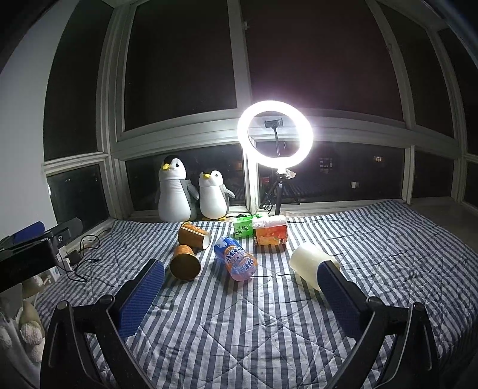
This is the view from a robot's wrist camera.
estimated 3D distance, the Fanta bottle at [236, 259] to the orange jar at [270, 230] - 16 centimeters
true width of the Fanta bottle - 6 centimeters
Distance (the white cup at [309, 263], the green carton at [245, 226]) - 28 centimeters
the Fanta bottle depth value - 39 centimeters
